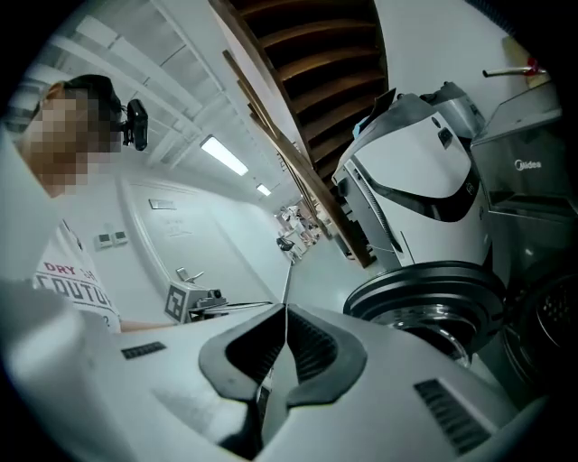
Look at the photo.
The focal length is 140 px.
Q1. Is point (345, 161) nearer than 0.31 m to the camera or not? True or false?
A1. false

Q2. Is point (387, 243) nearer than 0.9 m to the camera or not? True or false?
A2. true

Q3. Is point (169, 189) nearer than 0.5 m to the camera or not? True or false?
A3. false

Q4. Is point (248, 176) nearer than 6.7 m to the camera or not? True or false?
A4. true

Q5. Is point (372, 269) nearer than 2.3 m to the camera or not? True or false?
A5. true

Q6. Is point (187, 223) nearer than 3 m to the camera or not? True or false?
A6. true

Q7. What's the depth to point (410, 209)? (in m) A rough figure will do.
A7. 0.42 m

